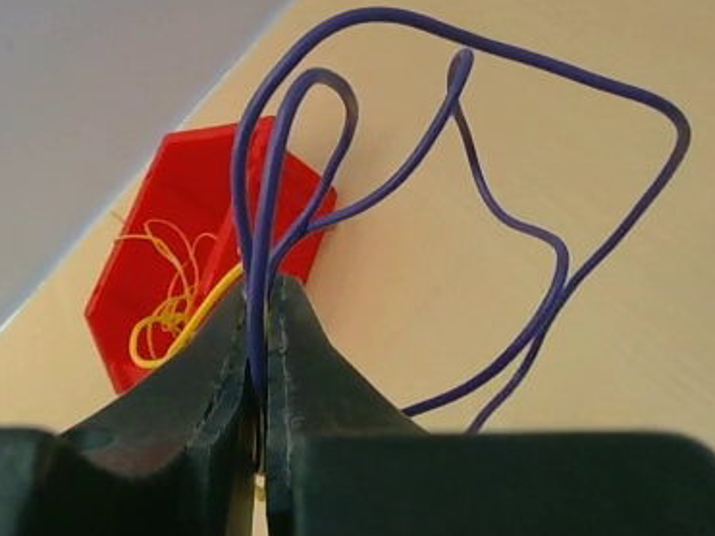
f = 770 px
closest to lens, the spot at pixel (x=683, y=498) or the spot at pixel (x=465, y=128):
the spot at pixel (x=683, y=498)
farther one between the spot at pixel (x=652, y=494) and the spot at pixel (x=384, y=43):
the spot at pixel (x=384, y=43)
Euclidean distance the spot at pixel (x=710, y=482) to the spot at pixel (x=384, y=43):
55 cm
